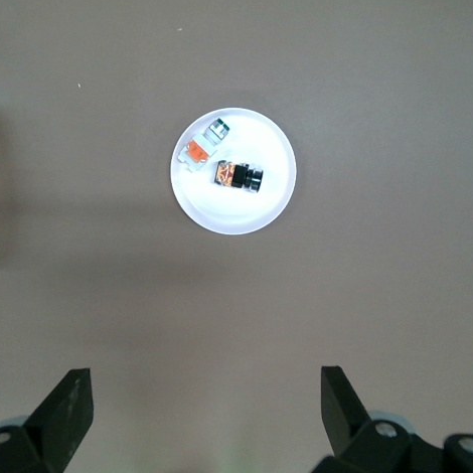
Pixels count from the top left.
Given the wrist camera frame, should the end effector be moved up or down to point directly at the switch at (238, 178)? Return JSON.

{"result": "up"}

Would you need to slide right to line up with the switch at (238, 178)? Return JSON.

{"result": true}

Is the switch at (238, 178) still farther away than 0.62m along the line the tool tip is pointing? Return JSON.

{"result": false}

